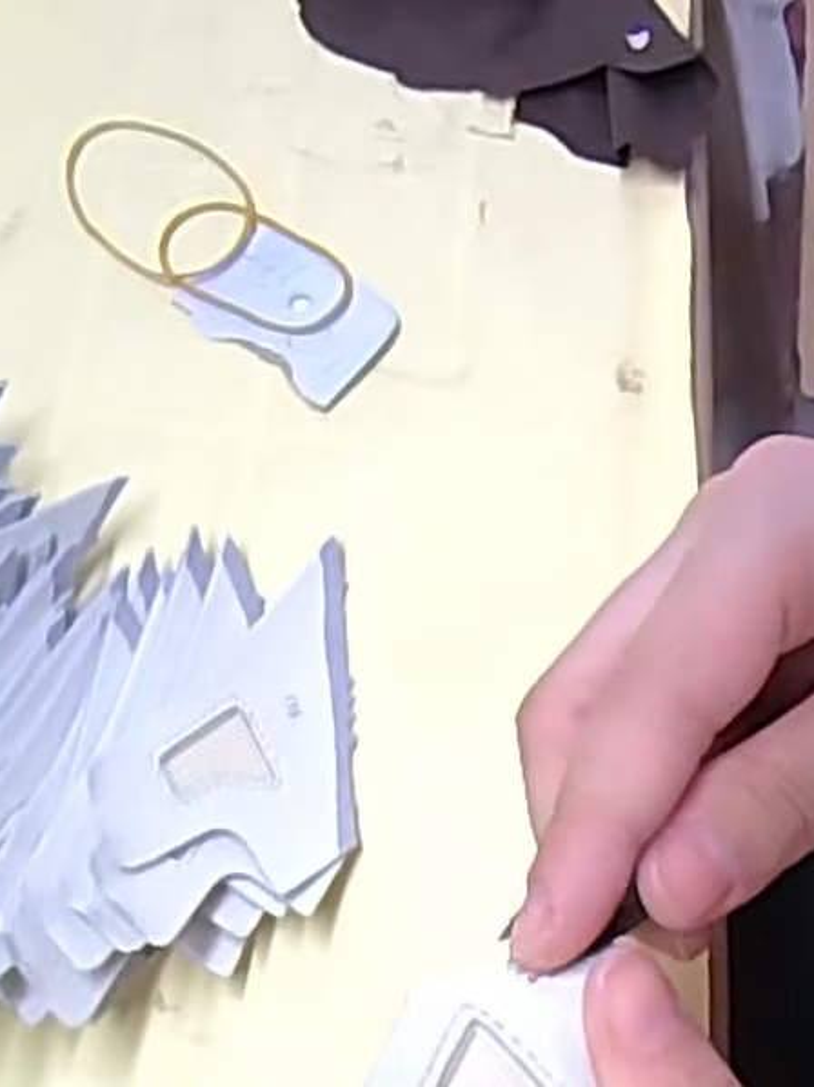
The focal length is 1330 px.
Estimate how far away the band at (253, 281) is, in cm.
35.1
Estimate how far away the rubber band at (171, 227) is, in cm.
36.0
